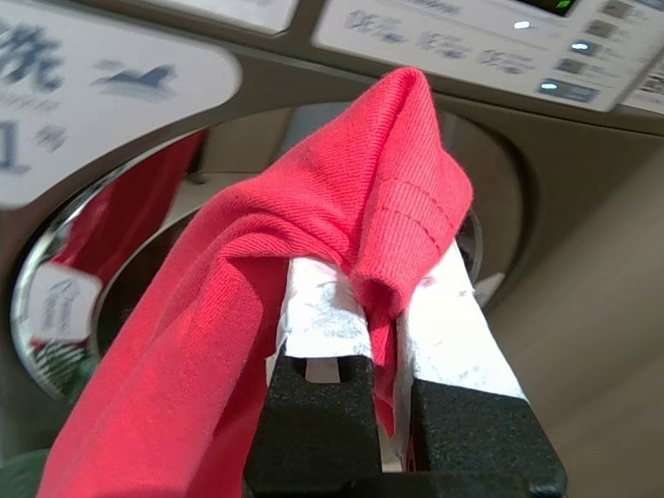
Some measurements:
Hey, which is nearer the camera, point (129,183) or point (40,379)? Point (129,183)
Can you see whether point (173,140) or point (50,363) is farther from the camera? Point (50,363)
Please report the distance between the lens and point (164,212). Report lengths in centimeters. 39.3 cm
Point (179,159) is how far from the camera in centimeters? 36.3 cm
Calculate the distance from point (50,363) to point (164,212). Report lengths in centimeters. 21.1 cm
